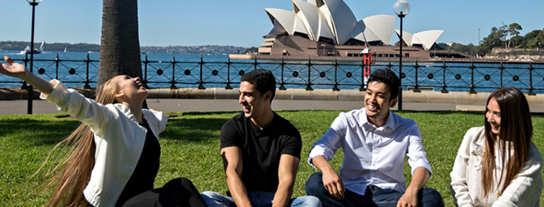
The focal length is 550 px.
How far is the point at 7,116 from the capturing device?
332 inches

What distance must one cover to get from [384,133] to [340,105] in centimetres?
954

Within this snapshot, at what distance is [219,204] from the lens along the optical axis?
2876 mm

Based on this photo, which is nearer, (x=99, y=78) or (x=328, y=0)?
(x=99, y=78)

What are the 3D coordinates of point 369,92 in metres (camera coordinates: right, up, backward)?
(0.53, 0.06, -3.00)

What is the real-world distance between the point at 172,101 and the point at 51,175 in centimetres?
784

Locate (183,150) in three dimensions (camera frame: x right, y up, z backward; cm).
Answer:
(-89, -48, -559)

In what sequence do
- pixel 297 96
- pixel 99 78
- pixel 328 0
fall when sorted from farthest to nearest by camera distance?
1. pixel 328 0
2. pixel 297 96
3. pixel 99 78

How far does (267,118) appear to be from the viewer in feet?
9.85

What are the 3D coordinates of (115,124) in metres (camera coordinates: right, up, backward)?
(-0.73, -0.10, -2.59)

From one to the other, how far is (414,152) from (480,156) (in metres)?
0.35

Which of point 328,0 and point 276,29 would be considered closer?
point 328,0

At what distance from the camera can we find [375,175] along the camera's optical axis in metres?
3.15

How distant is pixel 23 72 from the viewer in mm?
2136

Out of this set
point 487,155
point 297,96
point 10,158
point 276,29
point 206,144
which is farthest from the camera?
point 276,29

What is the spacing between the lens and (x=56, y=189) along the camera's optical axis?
3020 millimetres

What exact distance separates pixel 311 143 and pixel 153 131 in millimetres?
3450

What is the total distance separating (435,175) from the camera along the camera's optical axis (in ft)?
15.7

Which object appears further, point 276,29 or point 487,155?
point 276,29

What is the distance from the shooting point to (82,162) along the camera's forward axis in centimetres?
284

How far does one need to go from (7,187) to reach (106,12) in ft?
16.1

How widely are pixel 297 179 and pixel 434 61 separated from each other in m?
72.6

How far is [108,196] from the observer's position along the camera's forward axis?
2.73 metres
